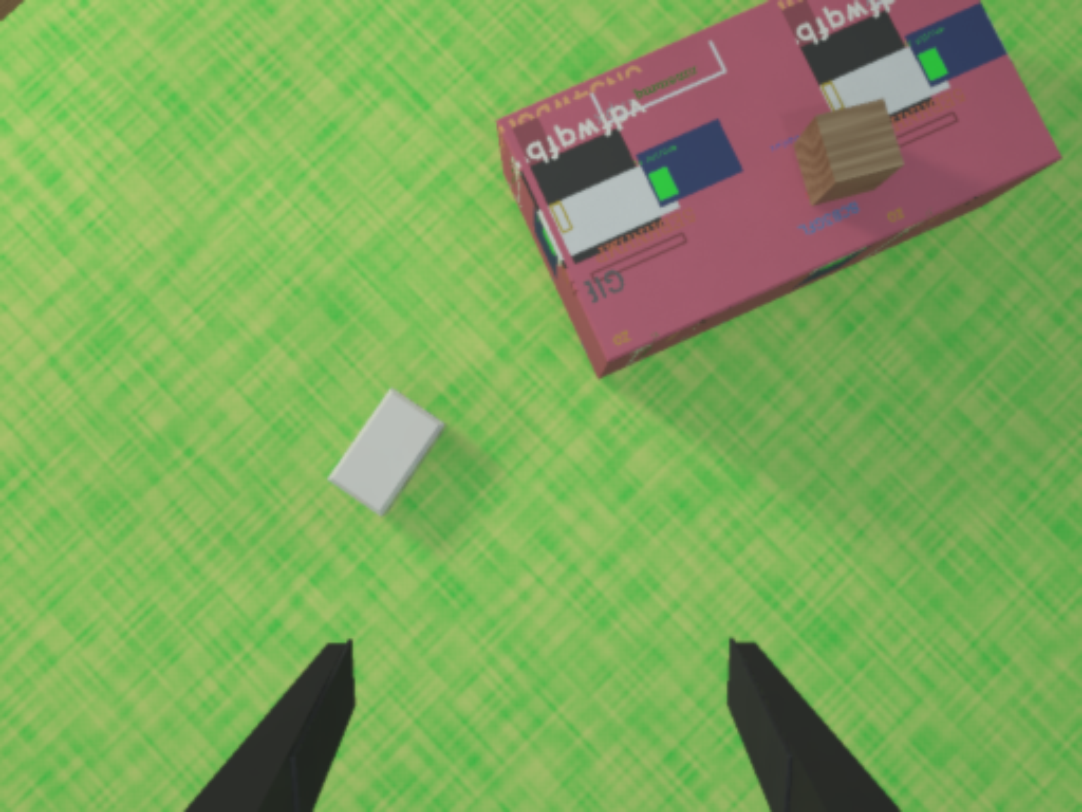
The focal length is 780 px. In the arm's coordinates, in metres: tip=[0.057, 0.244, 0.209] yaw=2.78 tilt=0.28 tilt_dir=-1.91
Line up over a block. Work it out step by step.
Block: at (387, 453)
Spot straight below the gripper: (542, 569)
Offset right in the picture ~ -0.050 m
Offset up in the picture ~ 0.039 m
Picture right, in the arm's axes = (cos(yaw), sin(yaw)) = (cos(2.78), sin(2.78)) = (-0.935, 0.354)
Picture up, in the arm's axes = (-sin(yaw), cos(yaw)) = (-0.354, -0.935)
Move = offset right * picture right + offset up * picture up = -0.050 * (-0.935, 0.354) + 0.039 * (-0.354, -0.935) = (0.033, -0.054) m
New position = tip + move = (0.057, 0.244) + (0.033, -0.054) = (0.090, 0.190) m
Length of the move = sqrt(0.033**2 + (-0.054)**2) = 0.063 m
Lined up before the move (within 0.02 m)? 0.063 >= 0.02, so no
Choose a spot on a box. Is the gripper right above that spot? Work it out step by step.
Box: at (717, 170)
Spot straight below the gripper: (542, 569)
Offset right in the picture ~ 0.052 m
Offset up in the picture ~ 0.120 m
Picture right, in the arm's axes = (cos(yaw), sin(yaw)) = (cos(2.78), sin(2.78)) = (-0.935, 0.354)
Picture up, in the arm's axes = (-sin(yaw), cos(yaw)) = (-0.354, -0.935)
Move = offset right * picture right + offset up * picture up = 0.052 * (-0.935, 0.354) + 0.120 * (-0.354, -0.935) = (-0.091, -0.094) m
New position = tip + move = (0.057, 0.244) + (-0.091, -0.094) = (-0.034, 0.150) m
Length of the move = sqrt((-0.091)**2 + (-0.094)**2) = 0.131 m
Lined up (within 0.02 m)? 0.131 >= 0.02, so no
